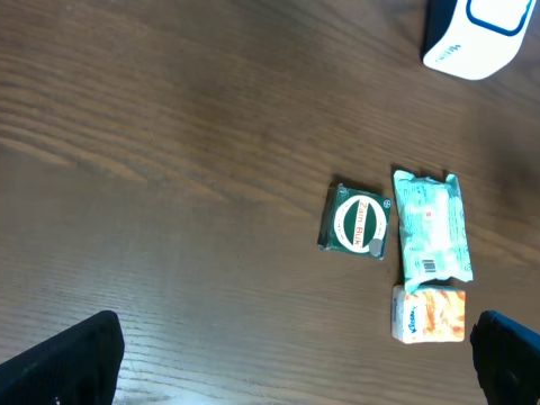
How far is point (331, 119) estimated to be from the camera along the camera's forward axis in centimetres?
37.8

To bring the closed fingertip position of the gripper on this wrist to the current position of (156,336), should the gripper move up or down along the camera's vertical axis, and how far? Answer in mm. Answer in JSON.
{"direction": "down", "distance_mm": 85}

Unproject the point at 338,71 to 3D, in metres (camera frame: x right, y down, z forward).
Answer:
(0.073, -0.139, 0.382)

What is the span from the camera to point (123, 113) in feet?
1.091

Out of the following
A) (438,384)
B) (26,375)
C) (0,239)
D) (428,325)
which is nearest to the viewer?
(26,375)

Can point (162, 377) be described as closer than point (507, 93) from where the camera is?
Yes

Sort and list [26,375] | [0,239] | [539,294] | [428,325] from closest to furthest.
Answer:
1. [26,375]
2. [0,239]
3. [428,325]
4. [539,294]

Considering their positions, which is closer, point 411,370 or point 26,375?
point 26,375

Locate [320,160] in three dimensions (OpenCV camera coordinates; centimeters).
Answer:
(5.2, -4.3, 37.3)

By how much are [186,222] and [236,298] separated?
86mm

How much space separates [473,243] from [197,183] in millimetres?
320

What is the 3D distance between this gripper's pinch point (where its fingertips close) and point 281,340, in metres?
0.279

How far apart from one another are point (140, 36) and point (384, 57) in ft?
0.823

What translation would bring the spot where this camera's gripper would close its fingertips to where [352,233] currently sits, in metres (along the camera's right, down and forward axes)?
(0.075, -0.004, 0.257)

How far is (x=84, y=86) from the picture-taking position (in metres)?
0.327

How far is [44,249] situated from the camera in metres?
0.313

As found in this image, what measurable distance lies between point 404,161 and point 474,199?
10.4 centimetres

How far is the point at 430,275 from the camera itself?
0.364 m

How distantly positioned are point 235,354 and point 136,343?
3.48 inches

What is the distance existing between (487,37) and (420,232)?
207mm

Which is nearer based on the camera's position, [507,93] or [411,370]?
[411,370]

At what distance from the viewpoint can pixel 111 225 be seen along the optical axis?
12.84 inches

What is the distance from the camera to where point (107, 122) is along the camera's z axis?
32.9 cm

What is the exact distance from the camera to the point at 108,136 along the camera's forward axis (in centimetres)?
32.9

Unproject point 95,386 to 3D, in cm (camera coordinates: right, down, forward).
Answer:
(-4.2, 4.5, 9.1)

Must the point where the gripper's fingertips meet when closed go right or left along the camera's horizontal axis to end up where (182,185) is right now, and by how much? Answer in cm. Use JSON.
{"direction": "left", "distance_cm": 8.5}

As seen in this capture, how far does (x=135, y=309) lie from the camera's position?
0.327 m
